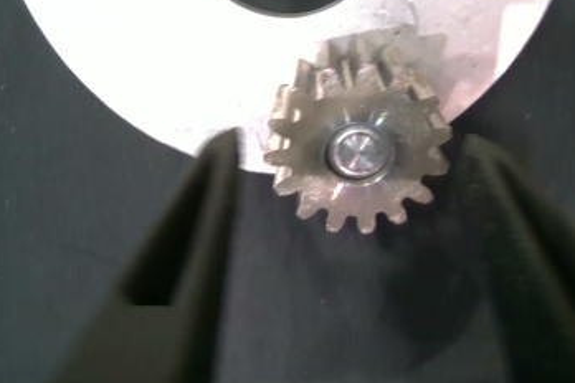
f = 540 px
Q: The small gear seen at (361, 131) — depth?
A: 11.8 centimetres.
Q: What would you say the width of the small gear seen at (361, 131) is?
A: 4.0 centimetres.
